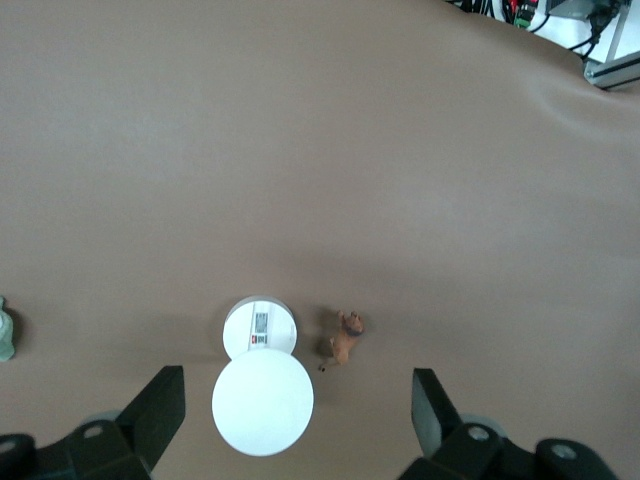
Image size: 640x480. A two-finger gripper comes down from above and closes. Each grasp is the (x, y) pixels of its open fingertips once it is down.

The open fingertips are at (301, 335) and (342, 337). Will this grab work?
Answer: No

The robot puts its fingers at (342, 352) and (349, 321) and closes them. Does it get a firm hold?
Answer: No

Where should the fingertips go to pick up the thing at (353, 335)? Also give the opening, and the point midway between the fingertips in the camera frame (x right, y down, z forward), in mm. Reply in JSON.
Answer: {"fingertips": [[332, 333], [359, 340]], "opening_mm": 47, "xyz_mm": [38, 153, 638]}

